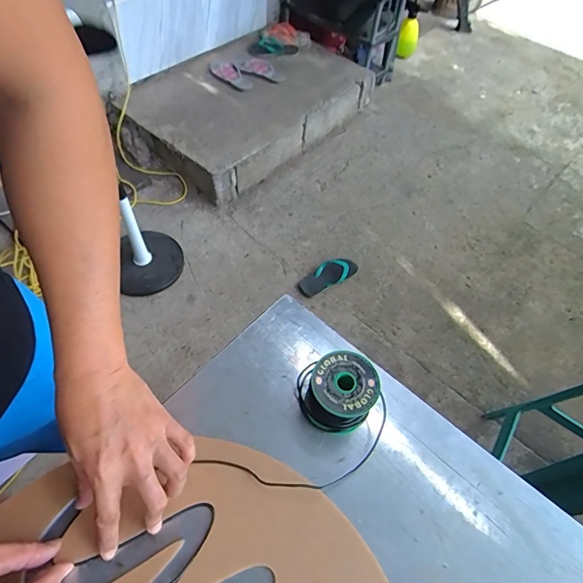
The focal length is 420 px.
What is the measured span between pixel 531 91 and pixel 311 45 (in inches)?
50.20

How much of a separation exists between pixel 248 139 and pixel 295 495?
1.417m

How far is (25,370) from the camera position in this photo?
0.486 meters

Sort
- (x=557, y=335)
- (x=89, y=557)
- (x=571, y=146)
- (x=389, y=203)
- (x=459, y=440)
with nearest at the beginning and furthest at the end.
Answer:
(x=89, y=557) < (x=459, y=440) < (x=557, y=335) < (x=389, y=203) < (x=571, y=146)

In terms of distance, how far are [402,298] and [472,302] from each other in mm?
276

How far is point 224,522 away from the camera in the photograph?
16.14 inches

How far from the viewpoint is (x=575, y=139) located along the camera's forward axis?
2.218 metres

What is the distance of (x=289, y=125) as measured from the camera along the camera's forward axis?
1.718 metres

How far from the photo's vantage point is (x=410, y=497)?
0.438 metres

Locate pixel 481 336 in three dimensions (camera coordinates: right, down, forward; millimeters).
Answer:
(646, 151, 1435)

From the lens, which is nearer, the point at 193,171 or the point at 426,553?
the point at 426,553

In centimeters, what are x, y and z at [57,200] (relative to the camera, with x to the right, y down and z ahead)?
(-17.7, -6.9, 32.0)

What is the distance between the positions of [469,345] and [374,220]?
0.604 m

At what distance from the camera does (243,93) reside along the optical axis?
1.774 m

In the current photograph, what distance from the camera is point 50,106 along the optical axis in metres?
0.291

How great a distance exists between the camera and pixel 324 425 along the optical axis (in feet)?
1.521

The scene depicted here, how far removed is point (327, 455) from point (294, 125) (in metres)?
1.549

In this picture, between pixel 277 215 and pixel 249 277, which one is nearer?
pixel 249 277

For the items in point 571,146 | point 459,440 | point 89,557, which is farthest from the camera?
point 571,146

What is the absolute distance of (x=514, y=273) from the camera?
5.285 feet

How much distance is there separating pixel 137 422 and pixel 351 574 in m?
0.242

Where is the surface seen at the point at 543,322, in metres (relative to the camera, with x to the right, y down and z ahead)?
(0.909, 0.110, 1.520)

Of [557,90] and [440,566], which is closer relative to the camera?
[440,566]
